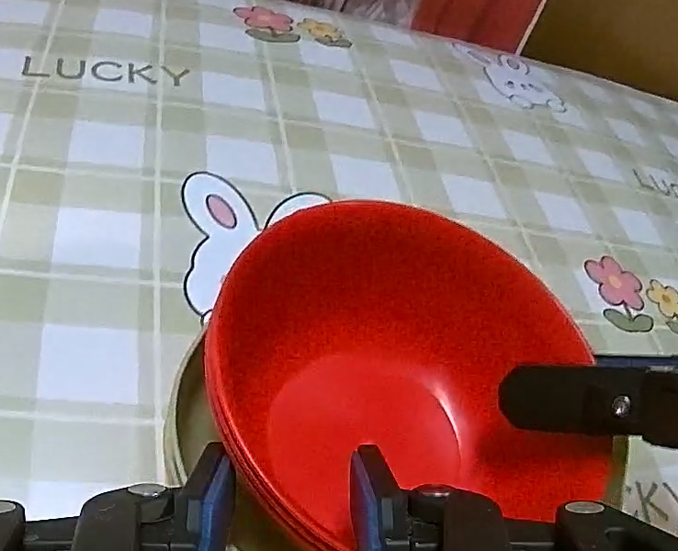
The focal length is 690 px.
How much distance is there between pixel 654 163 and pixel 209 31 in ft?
1.135

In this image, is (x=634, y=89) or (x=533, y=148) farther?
(x=634, y=89)

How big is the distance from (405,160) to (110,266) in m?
0.181

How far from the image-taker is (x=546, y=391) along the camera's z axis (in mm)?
157

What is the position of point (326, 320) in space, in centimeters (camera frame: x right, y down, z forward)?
(-0.3, 1.2, 18.3)

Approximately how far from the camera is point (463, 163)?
391mm

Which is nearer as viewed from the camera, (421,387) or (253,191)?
(421,387)

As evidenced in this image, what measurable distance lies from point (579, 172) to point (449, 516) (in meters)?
0.384

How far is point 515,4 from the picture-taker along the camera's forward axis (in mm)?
563

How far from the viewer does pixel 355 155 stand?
359mm

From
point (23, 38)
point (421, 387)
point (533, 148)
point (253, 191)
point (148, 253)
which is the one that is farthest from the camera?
point (533, 148)

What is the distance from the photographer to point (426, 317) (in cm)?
19.2

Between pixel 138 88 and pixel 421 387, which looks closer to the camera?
pixel 421 387

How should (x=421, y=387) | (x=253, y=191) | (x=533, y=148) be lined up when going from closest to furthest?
(x=421, y=387), (x=253, y=191), (x=533, y=148)

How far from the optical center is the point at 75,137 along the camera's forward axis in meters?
0.300

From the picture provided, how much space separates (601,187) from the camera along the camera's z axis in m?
0.431

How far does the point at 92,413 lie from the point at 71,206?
100 millimetres

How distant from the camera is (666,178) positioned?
48.4 cm

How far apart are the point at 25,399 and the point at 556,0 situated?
1.835 ft

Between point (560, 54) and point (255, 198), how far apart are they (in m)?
0.440

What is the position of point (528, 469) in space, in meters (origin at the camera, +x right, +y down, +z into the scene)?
(0.051, 0.051, 0.172)

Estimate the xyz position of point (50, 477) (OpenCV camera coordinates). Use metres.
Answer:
(-0.087, 0.062, 0.190)

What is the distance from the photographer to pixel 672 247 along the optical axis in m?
0.411
